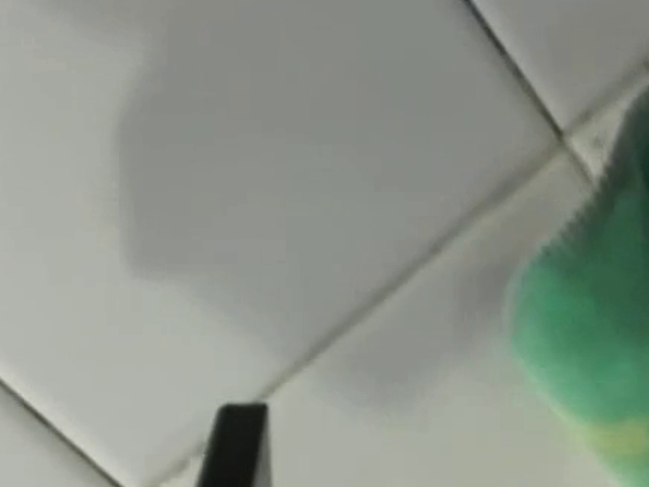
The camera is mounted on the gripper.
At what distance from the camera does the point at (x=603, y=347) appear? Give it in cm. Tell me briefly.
In camera coordinates, the point at (x=603, y=347) has a depth of 19.9 centimetres.
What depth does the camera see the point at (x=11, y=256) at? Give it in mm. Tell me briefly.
The camera is separated from the point at (x=11, y=256) by 197 millimetres.
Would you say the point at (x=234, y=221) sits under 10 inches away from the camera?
Yep.
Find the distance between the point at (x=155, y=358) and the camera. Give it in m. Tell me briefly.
The point at (x=155, y=358) sits 0.209 metres from the camera.
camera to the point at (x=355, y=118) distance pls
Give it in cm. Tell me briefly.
The distance between the lens and the point at (x=355, y=118) is 20.2 centimetres.
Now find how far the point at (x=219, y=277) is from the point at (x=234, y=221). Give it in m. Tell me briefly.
The distance from the point at (x=234, y=221) to the point at (x=219, y=277) is 0.011 metres.
